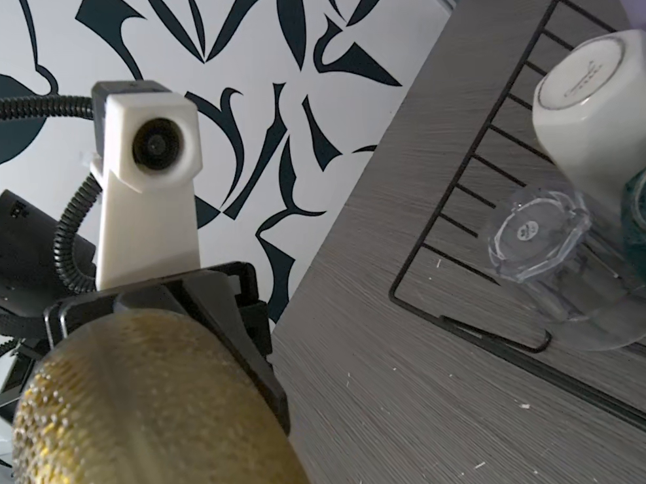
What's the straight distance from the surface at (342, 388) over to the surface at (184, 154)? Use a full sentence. The distance of the surface at (342, 388) from the surface at (184, 154) is about 0.407 m.
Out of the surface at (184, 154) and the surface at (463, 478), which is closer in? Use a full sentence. Comparing the surface at (184, 154) and the surface at (463, 478), the smaller distance from the camera belongs to the surface at (184, 154).
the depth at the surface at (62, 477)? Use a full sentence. The surface at (62, 477) appears at a camera distance of 0.080 m.
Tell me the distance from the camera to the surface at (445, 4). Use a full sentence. The camera sees the surface at (445, 4) at a depth of 0.756 m.
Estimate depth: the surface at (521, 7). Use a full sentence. The distance between the camera and the surface at (521, 7) comes out to 0.601 m.
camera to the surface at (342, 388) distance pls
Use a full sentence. The camera depth at the surface at (342, 388) is 0.521 m.
